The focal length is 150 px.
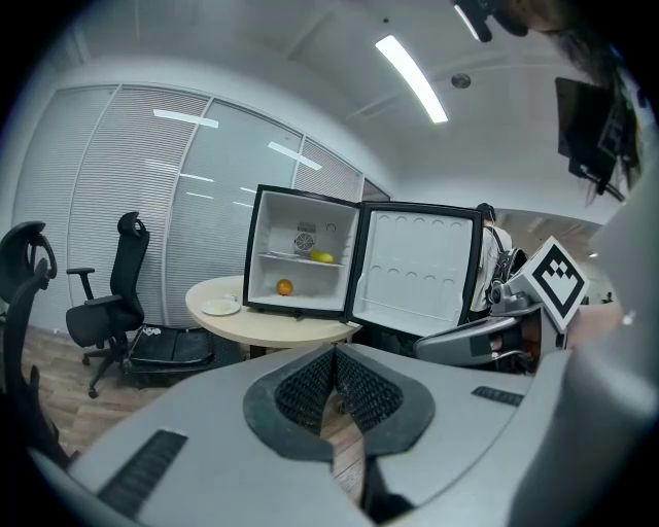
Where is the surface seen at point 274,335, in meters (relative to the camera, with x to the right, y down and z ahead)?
(-0.173, 0.214, 0.433)

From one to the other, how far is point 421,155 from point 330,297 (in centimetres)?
334.8

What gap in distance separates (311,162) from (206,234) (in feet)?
4.578

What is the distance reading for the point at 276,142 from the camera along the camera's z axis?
4.464 feet

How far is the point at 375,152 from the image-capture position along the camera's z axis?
2.326 m

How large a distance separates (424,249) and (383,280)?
0.168 meters

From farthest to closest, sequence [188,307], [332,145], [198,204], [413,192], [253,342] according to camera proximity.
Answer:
1. [413,192]
2. [332,145]
3. [198,204]
4. [188,307]
5. [253,342]

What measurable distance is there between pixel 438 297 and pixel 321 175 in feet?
6.188

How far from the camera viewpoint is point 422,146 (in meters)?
2.363

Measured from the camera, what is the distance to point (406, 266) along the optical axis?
477 millimetres

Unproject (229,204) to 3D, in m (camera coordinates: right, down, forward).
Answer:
(-0.918, -0.543, 1.197)

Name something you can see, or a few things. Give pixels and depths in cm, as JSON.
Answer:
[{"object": "small black-framed fridge", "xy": [270, 232], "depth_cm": 70.3}, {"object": "yellow fruit", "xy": [321, 256], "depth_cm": 66.8}, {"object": "orange", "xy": [284, 288], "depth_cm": 63.8}, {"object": "white plate", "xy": [219, 307], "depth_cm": 50.2}]

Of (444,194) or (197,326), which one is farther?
(444,194)

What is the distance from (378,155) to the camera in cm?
238.4

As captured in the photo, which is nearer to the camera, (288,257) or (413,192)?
(288,257)

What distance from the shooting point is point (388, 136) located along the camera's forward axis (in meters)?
2.457

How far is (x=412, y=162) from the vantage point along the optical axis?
257.8 centimetres

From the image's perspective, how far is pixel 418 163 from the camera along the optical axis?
248.6 cm
